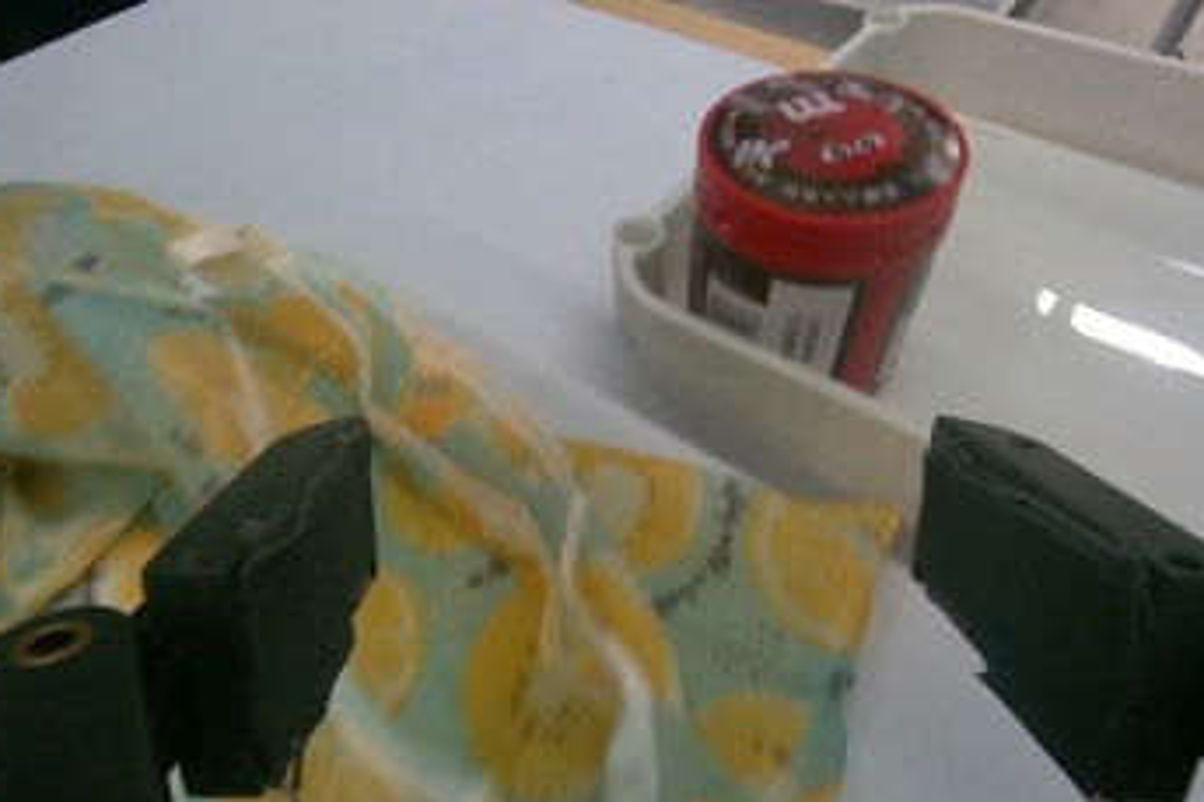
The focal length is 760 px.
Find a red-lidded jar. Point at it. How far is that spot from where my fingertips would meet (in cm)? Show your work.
Where the fingertips would meet: pixel (639, 464), depth ≈ 11.2 cm
Red-lidded jar: pixel (831, 169), depth ≈ 17.4 cm
Ahead = object depth − fingertip depth = 17.4 − 11.2 = 6.2 cm
Right of the fingertips ≈ 4.9 cm
Down from the fingertips ≈ -6.4 cm
Total distance = √(ahead² + right² + down²) = √(6.2² + 4.9² + (-6.4)²) = 10.2 cm
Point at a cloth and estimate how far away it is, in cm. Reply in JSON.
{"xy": [593, 688], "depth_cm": 15.2}
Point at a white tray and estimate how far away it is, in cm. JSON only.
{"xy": [1114, 334], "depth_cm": 24.0}
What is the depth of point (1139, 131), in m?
0.280
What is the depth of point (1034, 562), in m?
0.075
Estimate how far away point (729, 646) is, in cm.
16.9
